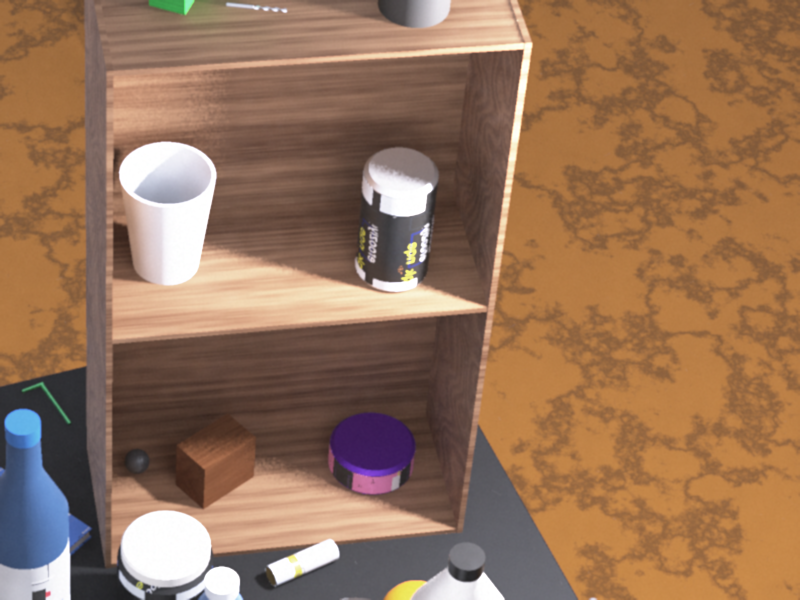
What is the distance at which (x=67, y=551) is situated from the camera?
97.09 inches

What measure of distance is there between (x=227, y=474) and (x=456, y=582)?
0.464 metres

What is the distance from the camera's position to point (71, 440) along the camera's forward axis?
274.9cm

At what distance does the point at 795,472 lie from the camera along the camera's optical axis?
12.333ft

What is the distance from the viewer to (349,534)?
2.682 m

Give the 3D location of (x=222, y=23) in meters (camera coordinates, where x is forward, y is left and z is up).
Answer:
(2.255, 0.145, 0.226)

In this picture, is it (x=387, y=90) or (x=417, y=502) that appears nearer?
(x=387, y=90)

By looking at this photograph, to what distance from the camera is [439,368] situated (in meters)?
2.718

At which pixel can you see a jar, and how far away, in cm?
(163, 558), 251.9 cm

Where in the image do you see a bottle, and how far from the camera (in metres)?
(31,519), 2.403 metres

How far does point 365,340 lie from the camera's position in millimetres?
2711

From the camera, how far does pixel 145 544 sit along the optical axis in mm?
2529

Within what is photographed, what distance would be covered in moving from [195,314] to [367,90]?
254mm

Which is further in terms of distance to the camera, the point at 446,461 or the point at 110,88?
the point at 446,461

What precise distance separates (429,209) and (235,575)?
36.7 cm

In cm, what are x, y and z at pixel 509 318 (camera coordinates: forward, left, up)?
(392.8, -15.6, -2.6)

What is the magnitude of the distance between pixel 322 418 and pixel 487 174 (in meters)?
0.438

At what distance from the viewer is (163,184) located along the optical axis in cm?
247.0
